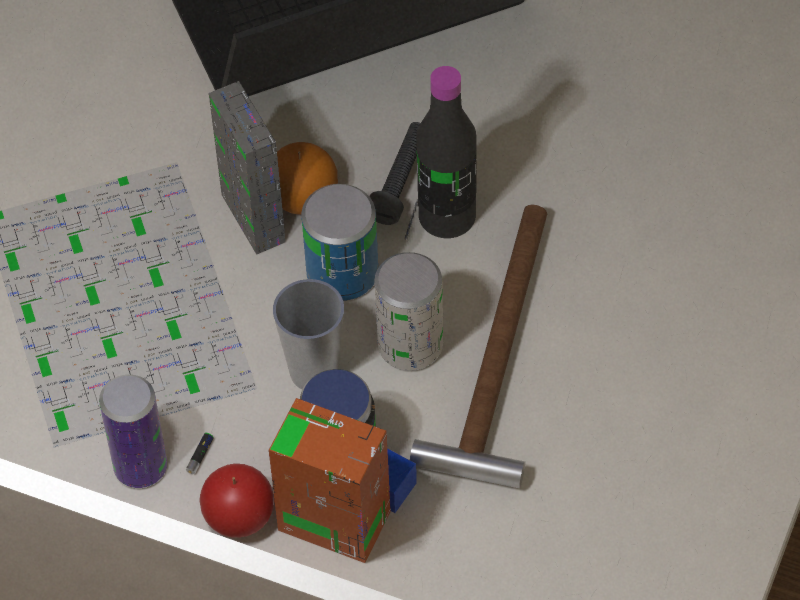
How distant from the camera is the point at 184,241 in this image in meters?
2.88

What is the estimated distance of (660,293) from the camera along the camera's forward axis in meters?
2.84

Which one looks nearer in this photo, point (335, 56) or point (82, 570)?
point (82, 570)

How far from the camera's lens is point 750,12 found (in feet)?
9.96

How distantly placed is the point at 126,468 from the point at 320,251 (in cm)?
29.2

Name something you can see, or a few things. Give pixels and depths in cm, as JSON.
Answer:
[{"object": "hammer", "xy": [491, 374], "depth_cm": 275.8}, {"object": "box", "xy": [330, 479], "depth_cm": 256.1}]

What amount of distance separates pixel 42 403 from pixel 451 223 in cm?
45.5

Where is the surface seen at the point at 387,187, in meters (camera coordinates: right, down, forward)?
(-0.013, -0.117, 2.884)

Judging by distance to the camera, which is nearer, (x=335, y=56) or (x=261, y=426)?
(x=261, y=426)

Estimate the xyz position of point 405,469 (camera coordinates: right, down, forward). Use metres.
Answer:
(0.005, 0.164, 2.684)

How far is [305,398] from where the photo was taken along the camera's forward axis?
264.9 cm

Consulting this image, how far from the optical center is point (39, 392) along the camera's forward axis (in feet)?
9.14

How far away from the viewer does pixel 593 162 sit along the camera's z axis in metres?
2.93

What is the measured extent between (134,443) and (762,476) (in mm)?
612

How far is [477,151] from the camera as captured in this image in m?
2.94

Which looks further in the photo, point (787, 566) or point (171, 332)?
point (787, 566)

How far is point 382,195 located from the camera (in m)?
2.87

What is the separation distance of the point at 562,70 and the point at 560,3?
0.305 feet
